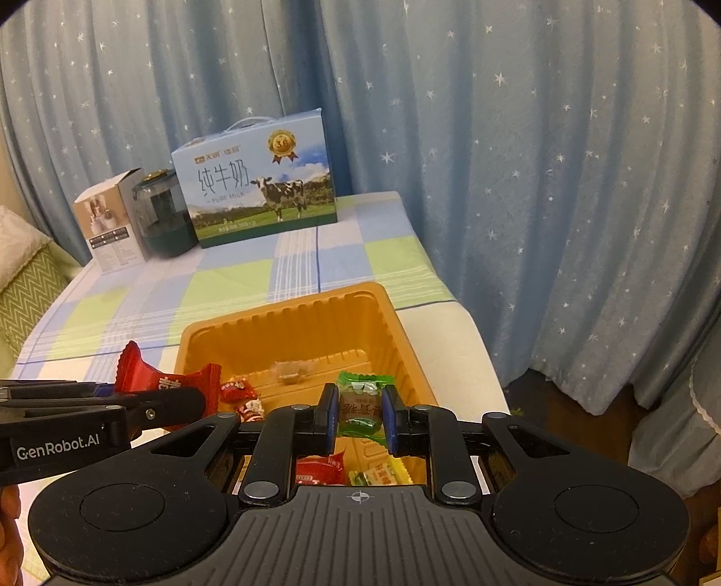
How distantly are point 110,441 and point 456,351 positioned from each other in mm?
323

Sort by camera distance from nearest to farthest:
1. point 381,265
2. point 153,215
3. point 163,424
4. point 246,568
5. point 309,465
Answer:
point 246,568
point 163,424
point 309,465
point 381,265
point 153,215

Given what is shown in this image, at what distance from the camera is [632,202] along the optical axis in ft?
1.987

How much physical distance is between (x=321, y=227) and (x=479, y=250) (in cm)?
42.1

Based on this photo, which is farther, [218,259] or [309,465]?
[218,259]

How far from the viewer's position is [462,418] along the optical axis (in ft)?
0.941

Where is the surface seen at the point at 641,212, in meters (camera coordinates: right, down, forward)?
(0.706, -0.249, 0.597)

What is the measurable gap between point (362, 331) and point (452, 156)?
51.1 centimetres

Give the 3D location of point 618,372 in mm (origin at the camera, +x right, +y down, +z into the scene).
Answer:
(832, 192, 836)

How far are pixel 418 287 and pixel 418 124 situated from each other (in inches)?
16.59

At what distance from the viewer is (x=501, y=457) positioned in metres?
0.070

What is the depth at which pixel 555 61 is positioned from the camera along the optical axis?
469 millimetres

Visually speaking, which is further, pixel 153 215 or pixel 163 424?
pixel 153 215

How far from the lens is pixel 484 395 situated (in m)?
0.302

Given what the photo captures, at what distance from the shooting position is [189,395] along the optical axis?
0.498ft

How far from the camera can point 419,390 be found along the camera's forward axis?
0.791ft

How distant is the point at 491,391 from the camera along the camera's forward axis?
0.303 m

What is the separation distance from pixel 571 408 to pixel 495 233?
76.7 centimetres

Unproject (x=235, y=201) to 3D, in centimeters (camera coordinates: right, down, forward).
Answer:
(-22.2, -20.0, 55.8)

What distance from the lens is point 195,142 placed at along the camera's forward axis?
50.5 centimetres

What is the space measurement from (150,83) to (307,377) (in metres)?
0.912

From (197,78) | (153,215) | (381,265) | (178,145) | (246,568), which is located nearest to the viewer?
(246,568)
